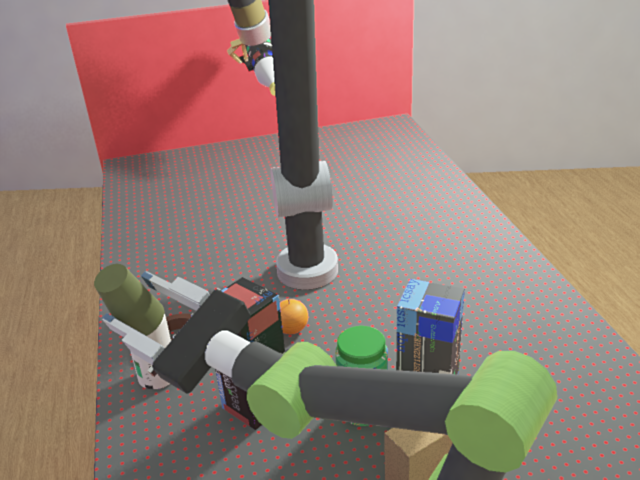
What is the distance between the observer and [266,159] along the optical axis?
1768mm

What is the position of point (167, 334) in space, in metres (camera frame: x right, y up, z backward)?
(-0.233, -0.145, -1.064)

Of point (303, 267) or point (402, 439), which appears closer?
point (402, 439)

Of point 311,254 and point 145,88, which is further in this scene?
point 145,88

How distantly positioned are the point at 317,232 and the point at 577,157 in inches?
101.85

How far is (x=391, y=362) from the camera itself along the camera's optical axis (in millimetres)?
1118

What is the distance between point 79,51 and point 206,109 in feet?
1.105

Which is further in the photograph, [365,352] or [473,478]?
[365,352]

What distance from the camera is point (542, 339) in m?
1.144

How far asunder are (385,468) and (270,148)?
1.077 m

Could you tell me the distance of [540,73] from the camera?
10.637 feet

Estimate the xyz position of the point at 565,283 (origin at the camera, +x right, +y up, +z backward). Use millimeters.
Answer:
(448, -79, -1268)

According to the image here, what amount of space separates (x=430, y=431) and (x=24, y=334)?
2.339 metres

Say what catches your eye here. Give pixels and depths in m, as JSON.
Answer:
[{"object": "cup", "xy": [128, 299], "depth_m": 0.887}]

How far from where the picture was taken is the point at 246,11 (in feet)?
4.757

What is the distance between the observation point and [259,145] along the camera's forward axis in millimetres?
1841

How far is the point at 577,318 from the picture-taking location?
118.4cm

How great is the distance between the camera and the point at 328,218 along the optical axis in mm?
1507
